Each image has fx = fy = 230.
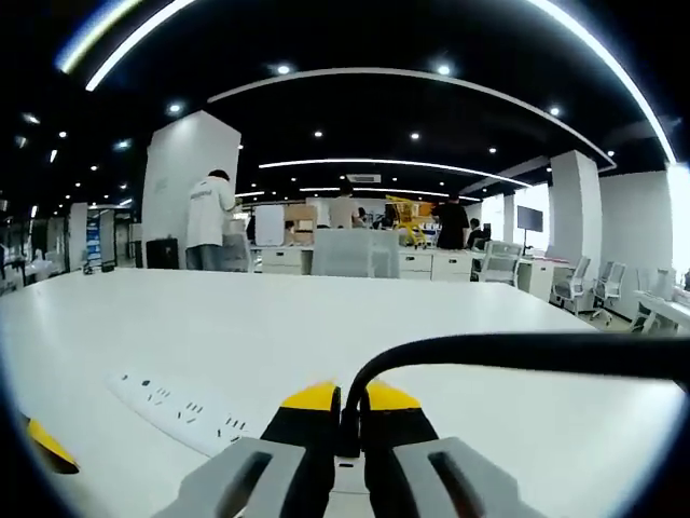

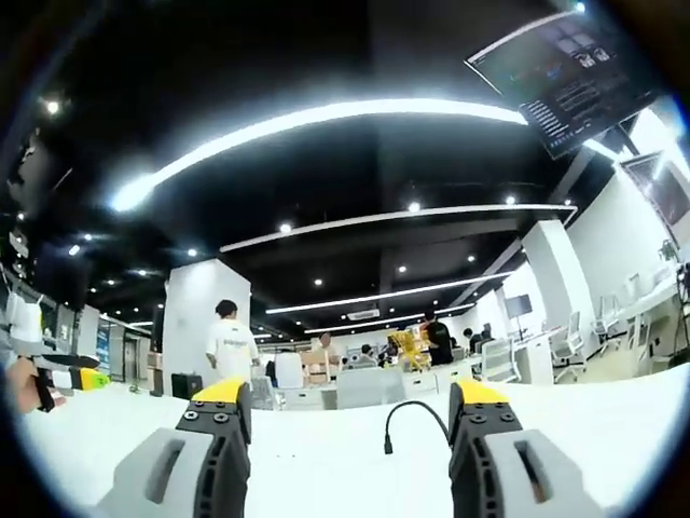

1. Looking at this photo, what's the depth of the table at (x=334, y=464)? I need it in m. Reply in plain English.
It's 0.31 metres away.
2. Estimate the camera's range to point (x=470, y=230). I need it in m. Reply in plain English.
Roughly 3.36 metres from the viewpoint.
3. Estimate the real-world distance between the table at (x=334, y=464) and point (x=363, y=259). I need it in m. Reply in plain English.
Close to 4.05 metres.
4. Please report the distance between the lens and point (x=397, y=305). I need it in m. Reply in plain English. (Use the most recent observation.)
The camera is 5.61 metres from point (x=397, y=305).
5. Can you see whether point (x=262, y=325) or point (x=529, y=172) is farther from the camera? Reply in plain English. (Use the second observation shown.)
Point (x=262, y=325) is deeper.
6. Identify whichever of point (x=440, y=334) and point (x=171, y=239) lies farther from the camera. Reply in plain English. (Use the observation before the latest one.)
Point (x=171, y=239) is the farther one.
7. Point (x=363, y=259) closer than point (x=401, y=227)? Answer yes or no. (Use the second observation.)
no
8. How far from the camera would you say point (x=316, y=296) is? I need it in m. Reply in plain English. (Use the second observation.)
Roughly 5.58 metres.
